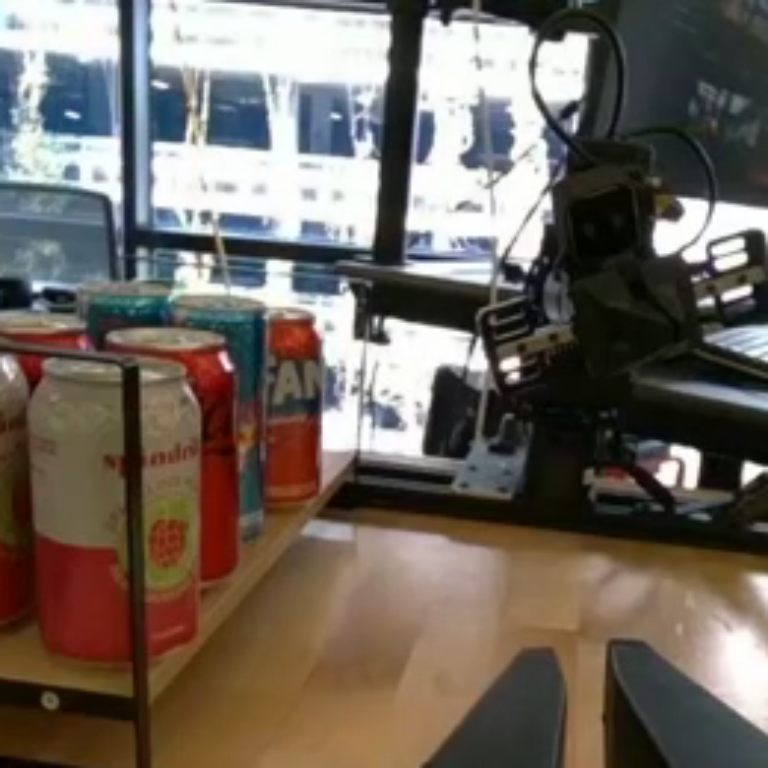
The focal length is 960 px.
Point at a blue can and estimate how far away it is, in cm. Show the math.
Location: (119, 305)
Endpoints: (81, 314), (166, 314)
Size in the image = 166 - 81 = 85 px
True size ≈ 3.9 cm
Depth = focal length · true size / size in the image = 960 · 3.9 / 85 = 44.0 cm
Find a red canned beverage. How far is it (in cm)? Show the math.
Location: (296, 364)
Endpoints: (292, 504), (297, 312)
Size in the image = √((297 - 292)² + (504 - 312)²) = 192 px
True size ≈ 11.9 cm
Depth = focal length · true size / size in the image = 960 · 11.9 / 192 = 59.5 cm
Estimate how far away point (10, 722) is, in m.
0.432
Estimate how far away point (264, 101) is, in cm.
320.3
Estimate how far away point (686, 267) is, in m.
0.567
